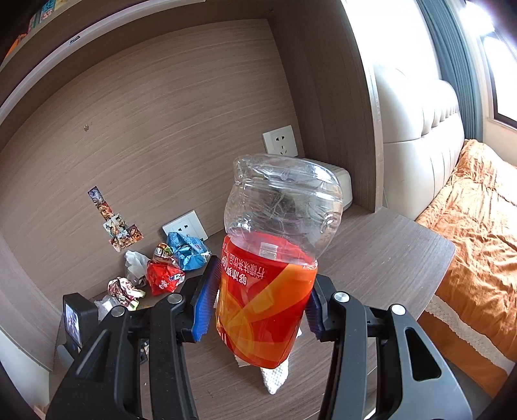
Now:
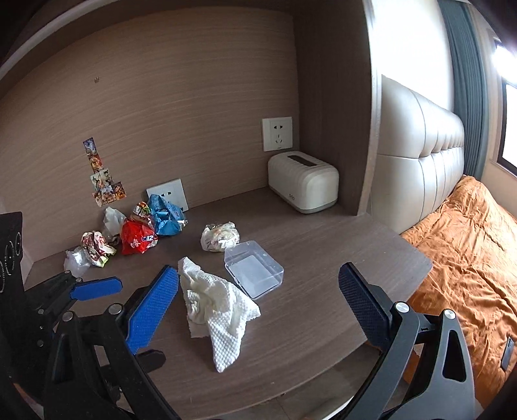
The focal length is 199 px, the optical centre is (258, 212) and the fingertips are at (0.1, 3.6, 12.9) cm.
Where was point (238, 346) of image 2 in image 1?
[286, 366]
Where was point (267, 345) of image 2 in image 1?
[314, 360]
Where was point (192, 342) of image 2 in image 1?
[241, 372]
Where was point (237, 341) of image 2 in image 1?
[284, 362]
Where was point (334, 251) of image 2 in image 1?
[361, 254]
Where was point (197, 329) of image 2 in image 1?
[244, 359]
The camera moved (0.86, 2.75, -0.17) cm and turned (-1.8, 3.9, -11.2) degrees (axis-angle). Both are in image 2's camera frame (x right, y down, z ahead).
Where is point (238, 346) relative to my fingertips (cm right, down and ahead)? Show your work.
Match in image 1: (286, 366)
Lens distortion: too large to triangulate
Depth ≈ 19.1 cm
Right of the camera ≈ -2.2 cm
Down from the camera ≈ 15.4 cm
From the fingertips = (right, down, depth) - fingertips = (-2.2, 15.4, 19.1) - (0.1, 3.6, 12.9) = (-2.3, 11.8, 6.2) cm
Between the fingers? no
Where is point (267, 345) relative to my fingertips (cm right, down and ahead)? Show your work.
Match in image 1: (314, 360)
Lens distortion: too large to triangulate
Depth ≈ 20.0 cm
Right of the camera ≈ 1.2 cm
Down from the camera ≈ 16.0 cm
From the fingertips = (right, down, depth) - fingertips = (1.2, 16.0, 20.0) - (0.1, 3.6, 12.9) = (1.1, 12.4, 7.1) cm
Between the fingers? no
